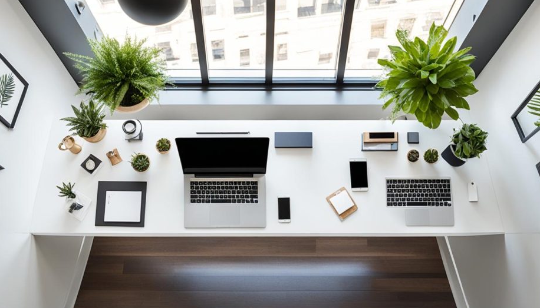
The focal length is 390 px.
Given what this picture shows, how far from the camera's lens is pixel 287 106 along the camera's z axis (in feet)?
9.96

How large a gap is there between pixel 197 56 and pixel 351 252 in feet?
6.13

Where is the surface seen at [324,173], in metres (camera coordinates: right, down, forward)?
(0.32, 0.11, 2.30)

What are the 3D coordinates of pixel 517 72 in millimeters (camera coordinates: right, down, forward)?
(1467, -481, 2266)

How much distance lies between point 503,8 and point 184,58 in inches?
83.6

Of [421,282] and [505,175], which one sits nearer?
[505,175]

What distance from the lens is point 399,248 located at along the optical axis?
2932mm

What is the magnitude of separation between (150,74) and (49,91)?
0.81 m

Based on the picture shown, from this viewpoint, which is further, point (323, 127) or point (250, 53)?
point (250, 53)

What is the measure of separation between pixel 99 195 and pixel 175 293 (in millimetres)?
986

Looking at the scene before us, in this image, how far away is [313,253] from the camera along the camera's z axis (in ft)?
9.62

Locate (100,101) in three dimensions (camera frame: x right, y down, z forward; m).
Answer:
(-0.93, -0.29, 2.19)

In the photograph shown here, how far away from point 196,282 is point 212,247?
27 centimetres

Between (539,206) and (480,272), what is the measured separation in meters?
0.70

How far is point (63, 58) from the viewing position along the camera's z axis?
2.65 m

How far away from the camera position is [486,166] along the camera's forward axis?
7.39 feet

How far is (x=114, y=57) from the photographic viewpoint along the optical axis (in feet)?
6.87

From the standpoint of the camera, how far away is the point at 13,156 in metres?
2.22

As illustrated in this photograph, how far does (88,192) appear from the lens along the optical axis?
88.1 inches

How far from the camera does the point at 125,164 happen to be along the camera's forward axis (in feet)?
7.60

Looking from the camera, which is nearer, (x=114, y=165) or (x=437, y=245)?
(x=114, y=165)
